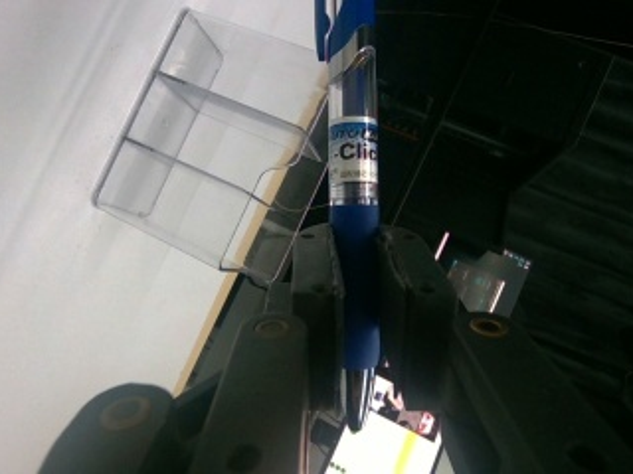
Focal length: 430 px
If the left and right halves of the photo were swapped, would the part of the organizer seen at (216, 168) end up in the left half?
no

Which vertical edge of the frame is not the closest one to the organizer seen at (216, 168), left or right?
right

